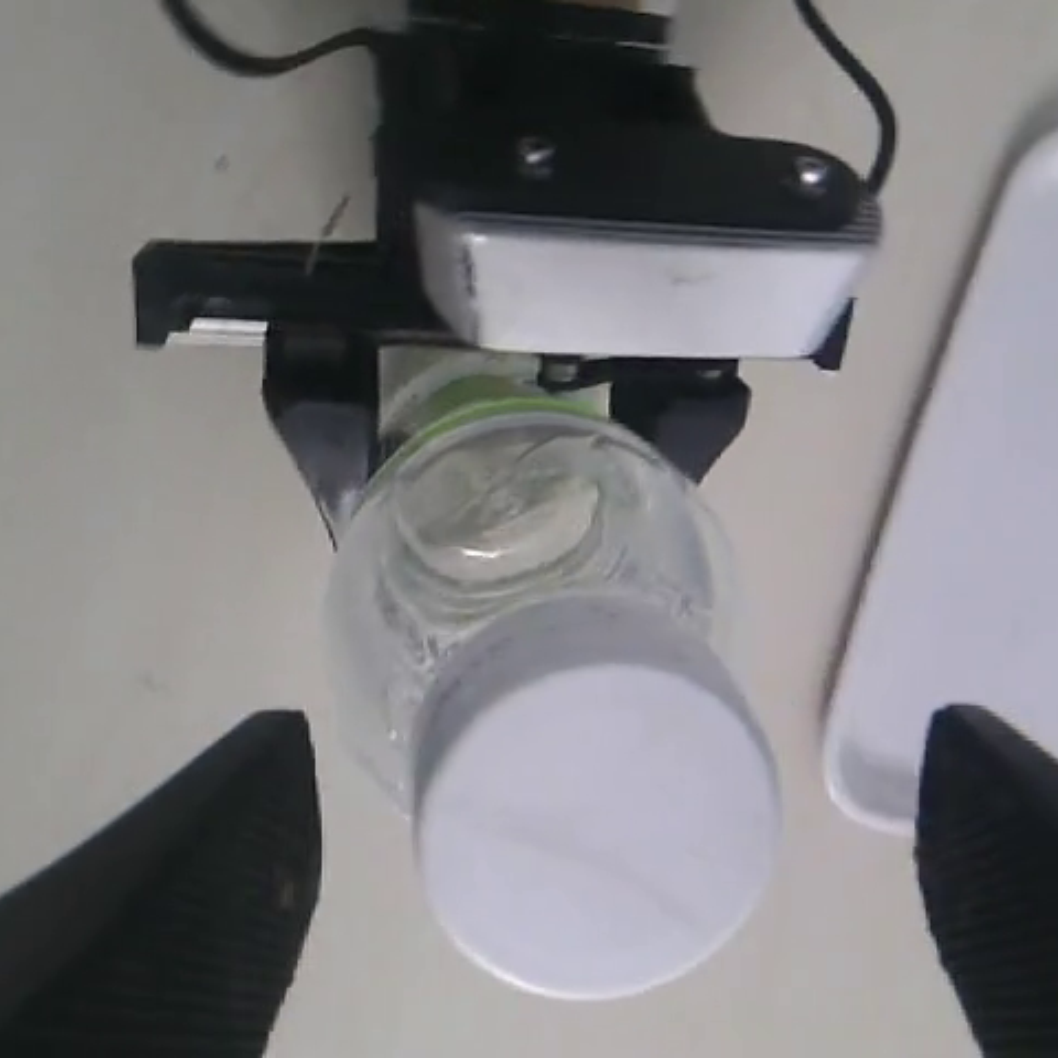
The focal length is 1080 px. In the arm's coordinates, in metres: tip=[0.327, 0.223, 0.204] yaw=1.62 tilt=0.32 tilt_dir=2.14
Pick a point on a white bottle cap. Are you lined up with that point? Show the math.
White bottle cap: pixel (598, 810)
Going straight down, the gripper lands at: (622, 784)
Error right in the picture ≈ -0.002 m
Error up in the picture ≈ -0.003 m
Picture right, in the arm's axes = (cos(yaw), sin(yaw)) = (cos(1.62), sin(1.62)) = (-0.049, 0.999)
Picture up, in the arm's axes = (-sin(yaw), cos(yaw)) = (-0.999, -0.049)
Move = error right * picture right + error up * picture up = -0.002 * (-0.049, 0.999) + (-0.003) * (-0.999, -0.049) = (0.003, -0.002) m
Goal = tip + move = (0.327, 0.223) + (0.003, -0.002) = (0.330, 0.221) m
Length of the move = sqrt(0.003^2 + (-0.002)^2) = 0.004 m
Lined up (within 0.02 m)? 0.004 < 0.02, so yes
